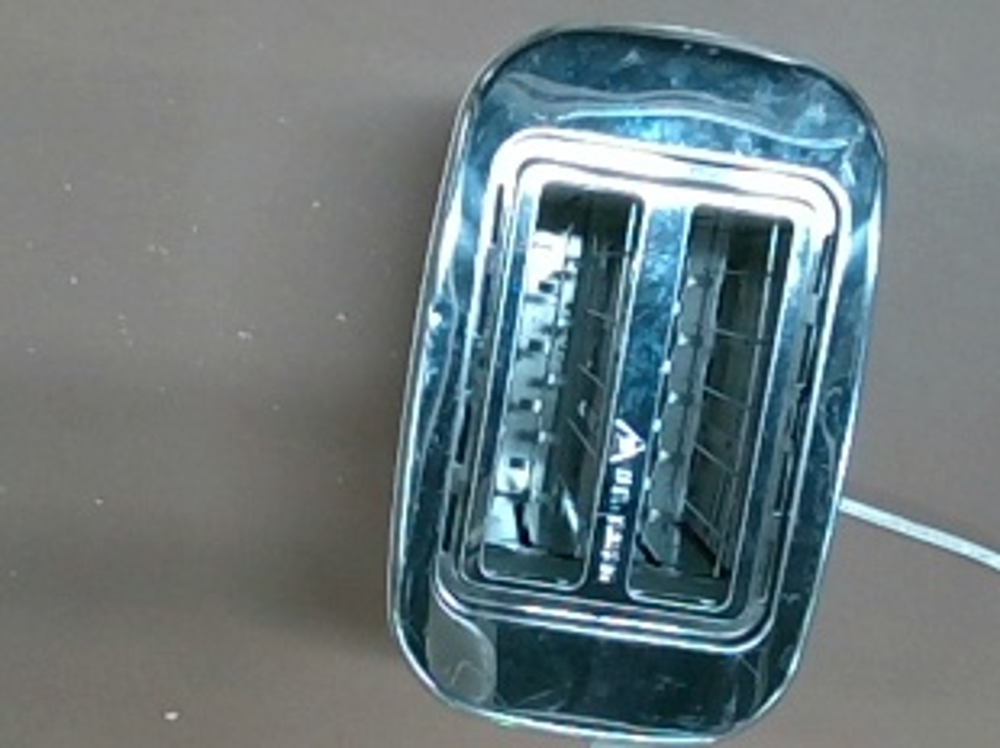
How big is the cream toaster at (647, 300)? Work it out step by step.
Actual size ≈ 24.3 cm
Endpoints: (575, 734), (691, 38)
Size in pixels = √((691 − 575)² + (734 − 38)²) = 706 px
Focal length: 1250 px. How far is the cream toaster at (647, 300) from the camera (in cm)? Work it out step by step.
Distance from the camera = focal length × actual size ÷ size in pixels = 1250 × 24.3 ÷ 706 = 43.0 cm
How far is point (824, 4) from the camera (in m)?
0.591
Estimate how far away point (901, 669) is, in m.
0.623
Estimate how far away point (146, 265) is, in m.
0.599
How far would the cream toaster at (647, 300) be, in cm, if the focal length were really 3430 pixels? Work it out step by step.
Distance from the camera = focal length × actual size ÷ size in pixels = 3430 × 24.3 ÷ 706 = 118.1 cm
